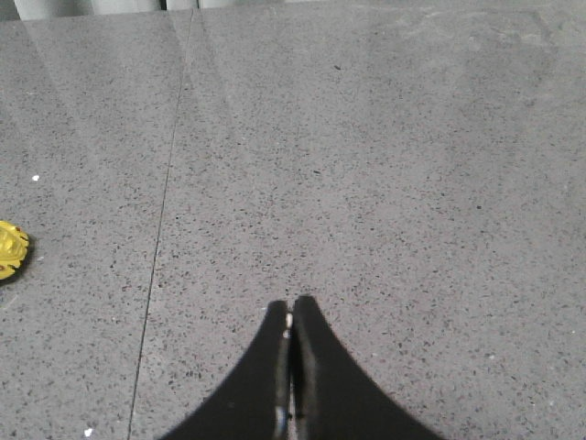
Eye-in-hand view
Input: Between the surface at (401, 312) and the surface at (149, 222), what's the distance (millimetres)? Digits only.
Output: 191
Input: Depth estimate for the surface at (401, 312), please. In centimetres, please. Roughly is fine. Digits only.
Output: 28
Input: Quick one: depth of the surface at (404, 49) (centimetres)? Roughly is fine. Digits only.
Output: 52
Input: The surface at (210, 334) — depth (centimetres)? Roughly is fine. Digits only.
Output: 27
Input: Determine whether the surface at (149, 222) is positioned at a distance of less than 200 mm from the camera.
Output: no
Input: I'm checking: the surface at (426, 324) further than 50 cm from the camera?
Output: no
